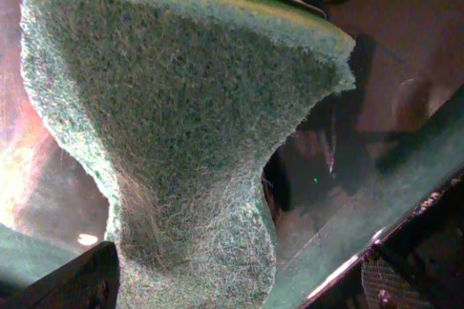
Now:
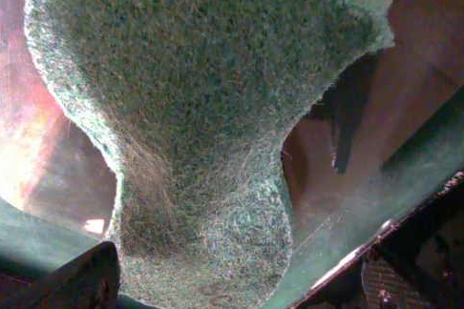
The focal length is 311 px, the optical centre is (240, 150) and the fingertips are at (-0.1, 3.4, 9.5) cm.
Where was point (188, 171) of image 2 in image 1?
[172, 200]
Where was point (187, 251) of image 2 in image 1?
[174, 274]
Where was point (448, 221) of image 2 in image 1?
[424, 241]
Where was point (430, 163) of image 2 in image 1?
[406, 184]
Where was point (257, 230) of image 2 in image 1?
[241, 250]
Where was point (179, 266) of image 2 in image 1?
[167, 288]
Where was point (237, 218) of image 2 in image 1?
[221, 240]
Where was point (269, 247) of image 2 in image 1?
[254, 266]
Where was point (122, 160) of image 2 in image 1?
[114, 187]
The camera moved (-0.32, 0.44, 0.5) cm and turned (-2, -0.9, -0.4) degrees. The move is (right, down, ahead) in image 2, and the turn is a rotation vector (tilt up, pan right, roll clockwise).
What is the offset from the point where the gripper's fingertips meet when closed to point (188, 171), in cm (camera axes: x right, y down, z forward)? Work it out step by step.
Same point in image 1: (172, 200)
Lens distortion: small
Corrected for the turn = (172, 200) rotated by (2, 0.9, 0.4) degrees = (177, 188)
Shift in y = 188 - 171 = 17 px
Pixels from centre = 188 - 150 = 38 px
Depth = (focal length * move down - pixels from centre * move ahead) / shift = (311 * 0.44 - 38 * 0.5) / 17 = (136.84 - 19) / 17 = 117.84 / 17 = 6.9 cm
Right of the camera = (x - centre x) * depth / focal length = (188 - 240) * 6.9 / 311 = -1.2 cm
Down from the camera = (y - centre y) * depth / focal length = (171 - 150) * 6.9 / 311 = 0.5 cm
Offset = (right, down, depth) - fingertips = (-1.2, 0.5, 6.9) - (-0.1, 3.4, 9.5) = (-1.1, -2.9, -2.6) cm
Between the fingers? no
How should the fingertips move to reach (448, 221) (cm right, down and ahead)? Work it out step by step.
Same point in image 1: (424, 241)
Lens distortion: small
Corrected for the turn = (424, 241) rotated by (2, 0.9, 0.4) degrees = (428, 231)
Shift in x = 428 - 448 = -20 px
Pixels from centre = 428 - 240 = 188 px
Depth = (focal length * move right - pixels from centre * move ahead) / shift = (311 * (-0.32) - 188 * 0.5) / (-20) = (-99.52 - 94) / (-20) = -193.52 / (-20) = 9.7 cm
Right of the camera = (x - centre x) * depth / focal length = (448 - 240) * 9.7 / 311 = 6.5 cm
Down from the camera = (y - centre y) * depth / focal length = (221 - 150) * 9.7 / 311 = 2.2 cm
Offset = (right, down, depth) - fingertips = (6.5, 2.2, 9.7) - (-0.1, 3.4, 9.5) = (6.6, -1.2, 0.2) cm
Between the fingers? no
